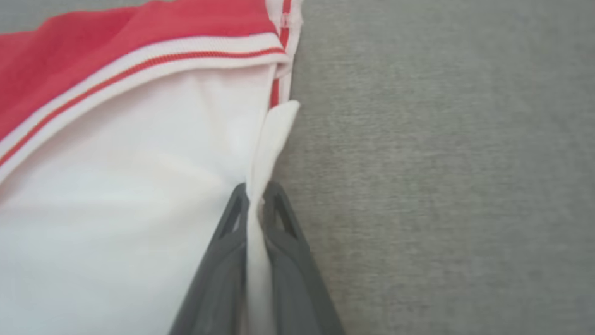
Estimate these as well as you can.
pixel (x=379, y=192) distance from viewpoint: 0.11 meters.
range to pixel (x=111, y=110): 0.12 meters.
line length pixel (x=111, y=110) to pixel (x=379, y=192): 0.11 meters.
pixel (x=436, y=275) camera range: 0.10 meters.
range pixel (x=150, y=253) to pixel (x=478, y=265): 0.10 meters.
pixel (x=150, y=253) observed depth: 0.10 meters.
depth of pixel (x=14, y=97): 0.11 meters.
pixel (x=336, y=16) distance to camera: 0.15 meters.
